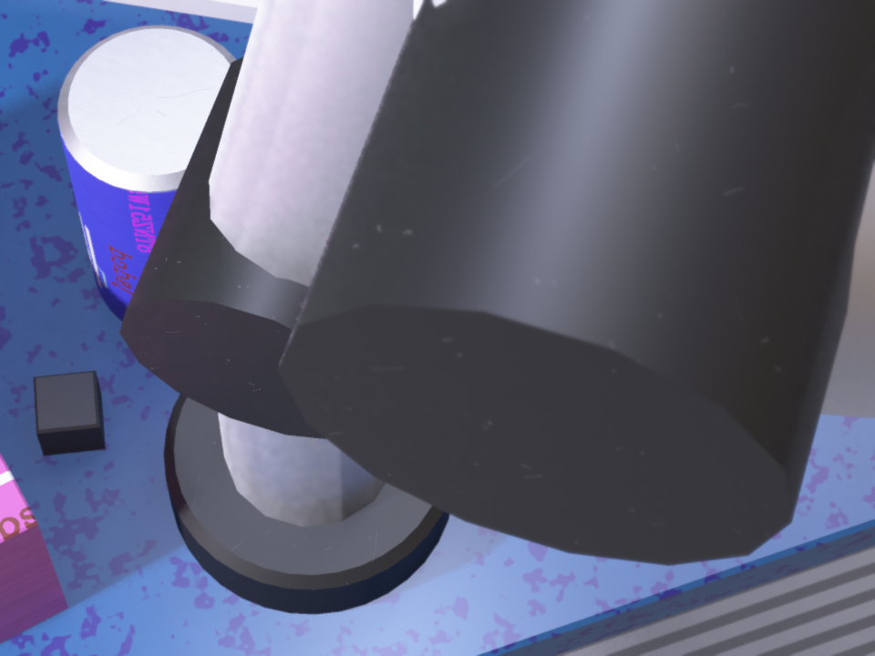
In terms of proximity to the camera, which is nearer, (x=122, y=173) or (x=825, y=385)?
(x=825, y=385)

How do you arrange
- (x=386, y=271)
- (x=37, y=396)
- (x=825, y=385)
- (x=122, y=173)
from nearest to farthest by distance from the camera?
(x=386, y=271), (x=825, y=385), (x=122, y=173), (x=37, y=396)

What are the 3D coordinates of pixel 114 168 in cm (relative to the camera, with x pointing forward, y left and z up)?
(74.1, 10.7, 5.3)

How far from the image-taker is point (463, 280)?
0.998 ft

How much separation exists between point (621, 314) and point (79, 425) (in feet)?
1.745

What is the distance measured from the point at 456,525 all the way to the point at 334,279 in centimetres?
50.5

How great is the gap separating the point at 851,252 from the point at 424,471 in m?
0.076

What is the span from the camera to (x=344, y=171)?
54.6 centimetres

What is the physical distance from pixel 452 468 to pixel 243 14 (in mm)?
581

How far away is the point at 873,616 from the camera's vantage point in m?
1.671

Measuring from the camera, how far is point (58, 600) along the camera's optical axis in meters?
0.790

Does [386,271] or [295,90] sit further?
[295,90]

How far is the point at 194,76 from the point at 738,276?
47.1cm

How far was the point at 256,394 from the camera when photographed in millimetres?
652

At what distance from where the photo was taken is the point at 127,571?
80.8 cm

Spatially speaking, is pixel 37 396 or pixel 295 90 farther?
pixel 37 396

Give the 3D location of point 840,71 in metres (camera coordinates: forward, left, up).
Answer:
(0.332, -0.060, 0.038)

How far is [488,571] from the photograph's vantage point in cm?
81.2

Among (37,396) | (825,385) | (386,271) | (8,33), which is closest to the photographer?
(386,271)

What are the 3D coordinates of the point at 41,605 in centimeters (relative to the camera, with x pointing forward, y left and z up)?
(78.5, 13.9, -9.8)

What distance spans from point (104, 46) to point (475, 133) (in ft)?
1.526

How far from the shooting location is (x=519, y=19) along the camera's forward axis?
1.069ft

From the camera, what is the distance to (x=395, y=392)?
1.091 feet
